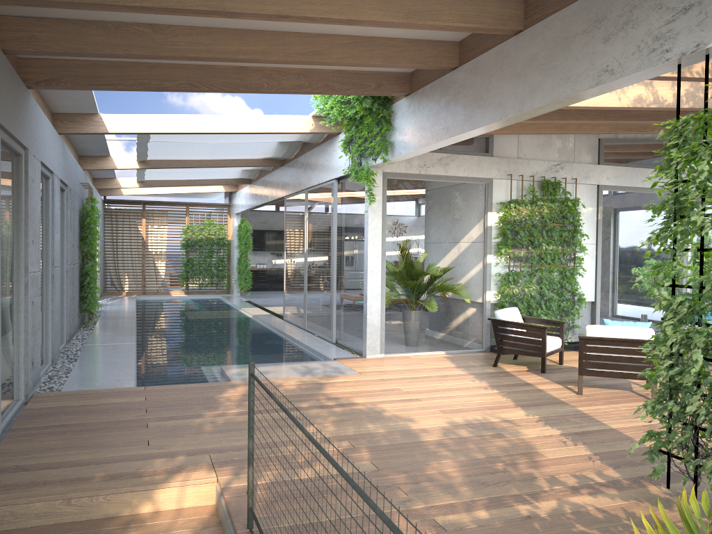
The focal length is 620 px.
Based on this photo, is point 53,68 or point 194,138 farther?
point 194,138

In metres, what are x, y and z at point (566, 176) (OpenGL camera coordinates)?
(3.35, 1.45, -9.83)

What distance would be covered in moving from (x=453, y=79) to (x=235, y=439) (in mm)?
4123

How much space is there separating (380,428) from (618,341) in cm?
287

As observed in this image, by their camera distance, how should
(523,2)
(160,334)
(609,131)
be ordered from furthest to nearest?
(160,334)
(609,131)
(523,2)

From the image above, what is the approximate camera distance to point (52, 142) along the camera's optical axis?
305 inches

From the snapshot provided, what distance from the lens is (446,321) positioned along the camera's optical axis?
9241mm

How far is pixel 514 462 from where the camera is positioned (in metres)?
4.46

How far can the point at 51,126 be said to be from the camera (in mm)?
7675

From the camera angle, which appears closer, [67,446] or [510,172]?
[67,446]

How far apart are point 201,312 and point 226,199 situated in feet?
22.1

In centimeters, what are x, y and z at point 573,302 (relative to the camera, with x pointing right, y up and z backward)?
(346, -57, -983)

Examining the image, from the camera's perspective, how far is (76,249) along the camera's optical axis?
11.0 meters

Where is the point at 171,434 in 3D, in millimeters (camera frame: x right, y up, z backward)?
(-1501, -1366, -5015)

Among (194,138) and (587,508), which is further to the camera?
(194,138)

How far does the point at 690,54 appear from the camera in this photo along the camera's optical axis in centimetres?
366

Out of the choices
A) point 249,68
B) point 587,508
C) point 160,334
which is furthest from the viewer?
point 160,334

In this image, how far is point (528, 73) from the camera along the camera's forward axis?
16.9 ft

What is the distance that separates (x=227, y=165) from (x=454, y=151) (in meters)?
6.08

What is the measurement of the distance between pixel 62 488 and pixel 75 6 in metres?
3.17

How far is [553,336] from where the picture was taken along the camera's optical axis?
27.2 ft

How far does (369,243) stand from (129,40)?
438cm

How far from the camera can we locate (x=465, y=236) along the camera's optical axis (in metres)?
9.31
